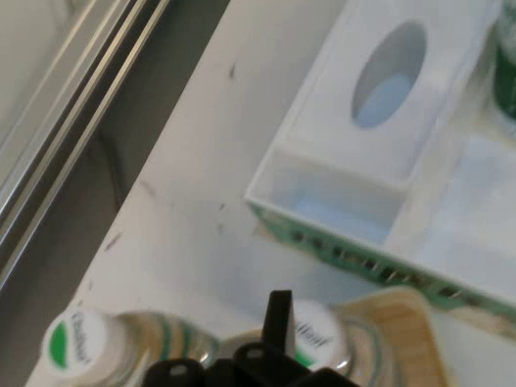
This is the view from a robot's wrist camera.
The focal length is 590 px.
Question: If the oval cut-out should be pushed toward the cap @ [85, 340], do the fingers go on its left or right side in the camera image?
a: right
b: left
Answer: a

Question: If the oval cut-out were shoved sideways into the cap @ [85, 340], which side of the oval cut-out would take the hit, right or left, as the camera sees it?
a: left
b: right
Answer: a

